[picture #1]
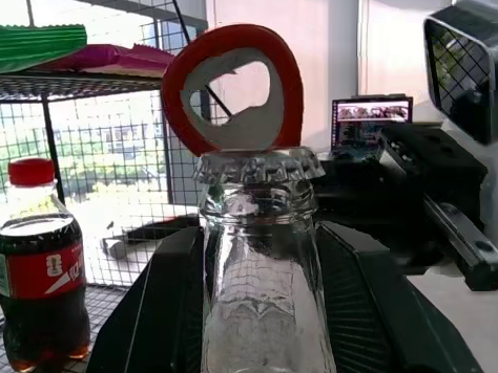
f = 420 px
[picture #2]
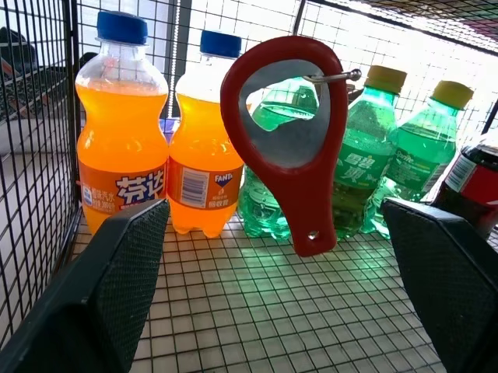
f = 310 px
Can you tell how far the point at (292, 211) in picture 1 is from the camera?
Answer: 9.6cm.
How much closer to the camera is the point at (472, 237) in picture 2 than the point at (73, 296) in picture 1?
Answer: 22.2cm.
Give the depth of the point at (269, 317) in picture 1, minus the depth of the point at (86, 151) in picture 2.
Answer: -10.9cm.
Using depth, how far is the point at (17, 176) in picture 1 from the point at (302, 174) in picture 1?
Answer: 24.0cm.
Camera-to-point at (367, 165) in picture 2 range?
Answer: 26.0cm.
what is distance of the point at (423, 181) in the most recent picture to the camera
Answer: 28.5cm.
